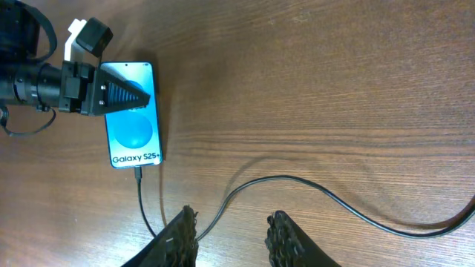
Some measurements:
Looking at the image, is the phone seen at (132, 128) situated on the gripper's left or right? left
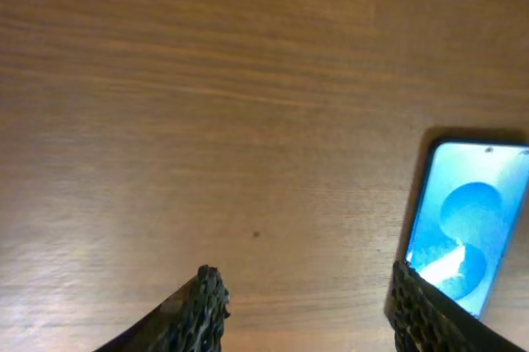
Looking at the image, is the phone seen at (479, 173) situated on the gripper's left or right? right
